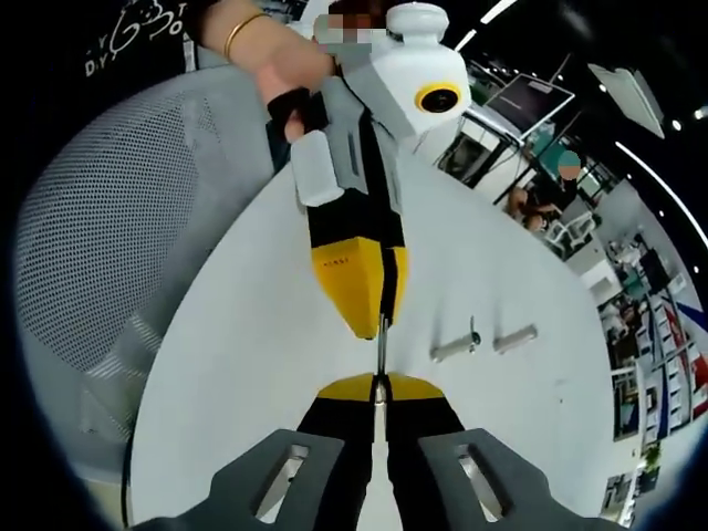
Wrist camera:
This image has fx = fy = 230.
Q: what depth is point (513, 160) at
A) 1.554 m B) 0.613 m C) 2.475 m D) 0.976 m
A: A)
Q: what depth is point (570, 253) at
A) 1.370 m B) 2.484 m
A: B)
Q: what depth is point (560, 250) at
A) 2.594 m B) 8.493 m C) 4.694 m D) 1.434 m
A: A)
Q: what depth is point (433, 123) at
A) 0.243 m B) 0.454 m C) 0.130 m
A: C)
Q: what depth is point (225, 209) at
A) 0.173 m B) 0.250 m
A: B)
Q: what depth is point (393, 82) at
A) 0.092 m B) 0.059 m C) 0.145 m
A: A)
